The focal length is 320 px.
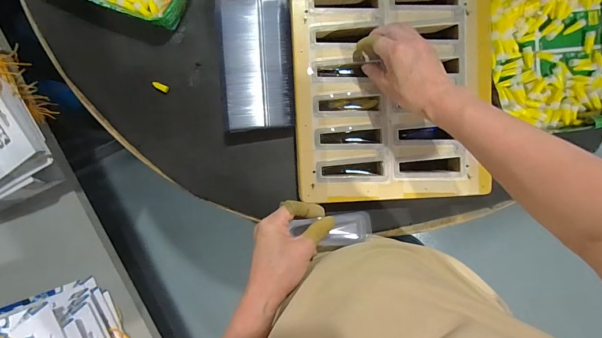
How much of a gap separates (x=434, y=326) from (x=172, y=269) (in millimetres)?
1263

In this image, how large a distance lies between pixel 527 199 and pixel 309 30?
34.2cm

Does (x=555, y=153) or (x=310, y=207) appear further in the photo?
(x=310, y=207)

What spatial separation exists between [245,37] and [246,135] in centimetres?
14.7

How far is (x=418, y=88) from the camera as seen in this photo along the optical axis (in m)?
0.39

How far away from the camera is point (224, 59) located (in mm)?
466

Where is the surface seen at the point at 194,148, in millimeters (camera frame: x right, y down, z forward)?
(-171, -33, 511)

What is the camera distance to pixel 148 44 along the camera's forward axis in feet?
1.57

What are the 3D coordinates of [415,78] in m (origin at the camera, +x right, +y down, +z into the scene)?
(0.136, -0.109, 0.394)

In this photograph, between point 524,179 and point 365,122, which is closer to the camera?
point 524,179

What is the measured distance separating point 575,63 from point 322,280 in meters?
0.54

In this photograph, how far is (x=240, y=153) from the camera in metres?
0.52

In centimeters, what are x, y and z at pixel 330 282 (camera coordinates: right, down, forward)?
(3.0, 12.0, 34.3)

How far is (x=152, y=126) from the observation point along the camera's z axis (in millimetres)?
494

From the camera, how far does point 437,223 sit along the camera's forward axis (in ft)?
1.84

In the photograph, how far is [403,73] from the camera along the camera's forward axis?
39.8cm

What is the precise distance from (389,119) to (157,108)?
13.93 inches

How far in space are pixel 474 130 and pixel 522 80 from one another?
24.9cm

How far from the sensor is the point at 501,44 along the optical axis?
1.684 ft

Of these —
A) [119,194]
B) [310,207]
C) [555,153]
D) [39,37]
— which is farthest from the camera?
[119,194]

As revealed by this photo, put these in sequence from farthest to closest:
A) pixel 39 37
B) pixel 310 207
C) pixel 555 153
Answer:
pixel 39 37 > pixel 310 207 > pixel 555 153

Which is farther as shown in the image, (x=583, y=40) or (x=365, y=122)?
(x=583, y=40)

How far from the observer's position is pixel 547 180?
0.32 meters
